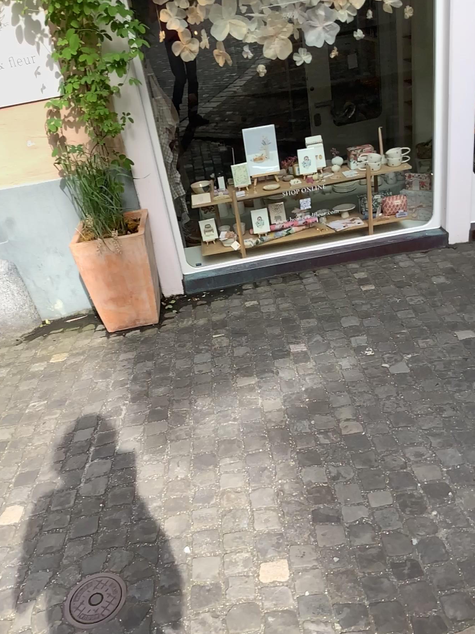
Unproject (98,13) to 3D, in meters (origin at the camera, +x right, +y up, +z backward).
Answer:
(-0.68, 1.47, -2.75)

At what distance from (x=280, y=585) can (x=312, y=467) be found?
0.54 m

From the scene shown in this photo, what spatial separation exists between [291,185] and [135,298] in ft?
4.54

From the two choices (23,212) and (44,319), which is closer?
(23,212)

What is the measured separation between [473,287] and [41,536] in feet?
8.54

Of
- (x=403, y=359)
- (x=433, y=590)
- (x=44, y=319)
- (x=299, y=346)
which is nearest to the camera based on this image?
(x=433, y=590)

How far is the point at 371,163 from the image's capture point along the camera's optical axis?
3908 millimetres

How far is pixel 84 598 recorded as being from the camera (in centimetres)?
176

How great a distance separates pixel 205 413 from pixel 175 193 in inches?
97.5

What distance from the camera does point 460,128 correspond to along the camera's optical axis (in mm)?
3444

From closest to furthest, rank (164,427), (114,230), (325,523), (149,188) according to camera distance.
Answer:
(325,523) < (164,427) < (114,230) < (149,188)

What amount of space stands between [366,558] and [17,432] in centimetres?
173

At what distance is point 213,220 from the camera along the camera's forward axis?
13.8ft

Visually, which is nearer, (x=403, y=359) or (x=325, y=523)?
(x=325, y=523)

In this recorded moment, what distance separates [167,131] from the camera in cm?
466

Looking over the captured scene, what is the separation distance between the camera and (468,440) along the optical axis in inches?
86.3

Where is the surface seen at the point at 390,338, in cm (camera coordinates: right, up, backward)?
(79, -11, -296)

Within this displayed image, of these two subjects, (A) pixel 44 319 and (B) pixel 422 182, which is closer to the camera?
(A) pixel 44 319

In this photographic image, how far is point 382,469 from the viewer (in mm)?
2113

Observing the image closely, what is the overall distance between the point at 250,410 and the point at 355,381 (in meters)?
0.52

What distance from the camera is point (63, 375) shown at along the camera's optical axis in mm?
3135

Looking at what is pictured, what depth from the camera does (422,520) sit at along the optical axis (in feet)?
6.17

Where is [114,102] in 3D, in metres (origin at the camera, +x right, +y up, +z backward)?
(-0.71, 1.23, -3.25)
